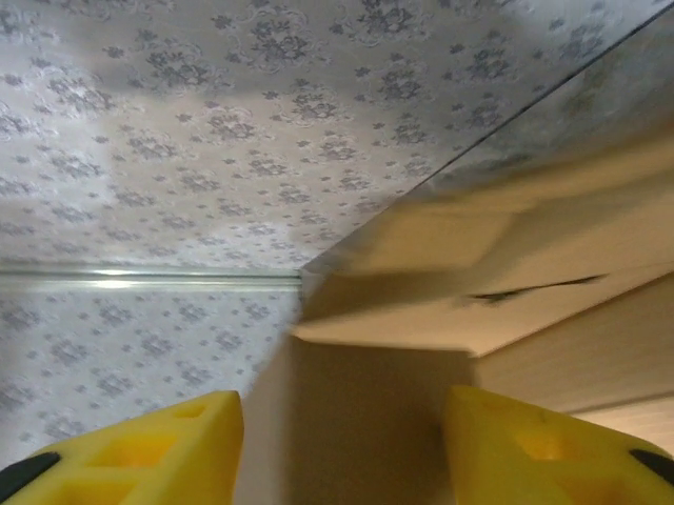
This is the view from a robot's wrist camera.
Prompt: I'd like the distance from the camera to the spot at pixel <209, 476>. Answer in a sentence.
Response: In camera coordinates, the spot at pixel <209, 476> has a depth of 7.3 centimetres.

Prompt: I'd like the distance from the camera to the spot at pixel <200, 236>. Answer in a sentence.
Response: In camera coordinates, the spot at pixel <200, 236> has a depth of 64.9 centimetres.

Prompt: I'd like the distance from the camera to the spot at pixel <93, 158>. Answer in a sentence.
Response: In camera coordinates, the spot at pixel <93, 158> has a depth of 42.3 centimetres.

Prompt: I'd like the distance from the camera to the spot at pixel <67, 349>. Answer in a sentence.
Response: In camera coordinates, the spot at pixel <67, 349> has a depth of 64.5 centimetres.

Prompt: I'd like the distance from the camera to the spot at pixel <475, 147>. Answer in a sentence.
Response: In camera coordinates, the spot at pixel <475, 147> has a depth of 51.9 centimetres.

